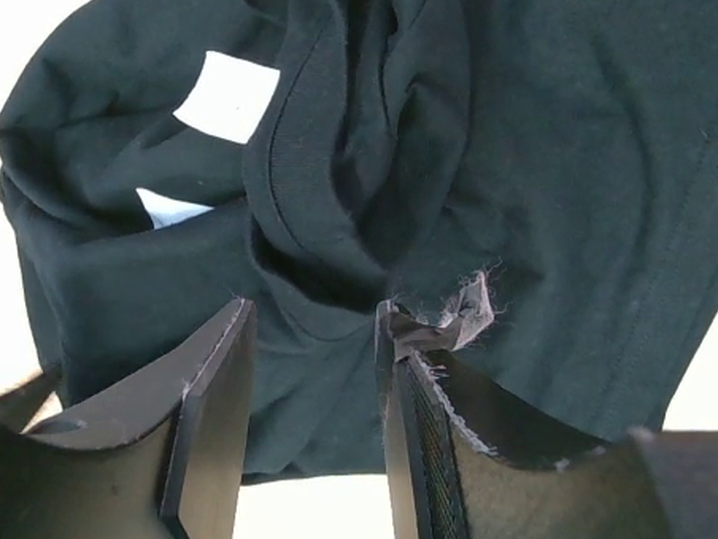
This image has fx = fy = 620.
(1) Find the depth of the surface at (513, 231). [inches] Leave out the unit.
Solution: 10.0
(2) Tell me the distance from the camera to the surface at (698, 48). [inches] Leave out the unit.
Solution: 8.6
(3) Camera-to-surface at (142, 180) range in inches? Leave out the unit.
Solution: 10.1
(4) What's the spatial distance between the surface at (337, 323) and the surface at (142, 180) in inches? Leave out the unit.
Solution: 4.1
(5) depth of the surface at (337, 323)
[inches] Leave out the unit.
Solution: 9.0
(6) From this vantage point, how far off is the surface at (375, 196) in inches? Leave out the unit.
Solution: 8.9
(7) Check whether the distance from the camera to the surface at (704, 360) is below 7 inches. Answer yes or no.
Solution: No
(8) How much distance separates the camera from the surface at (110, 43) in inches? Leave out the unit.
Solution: 10.2
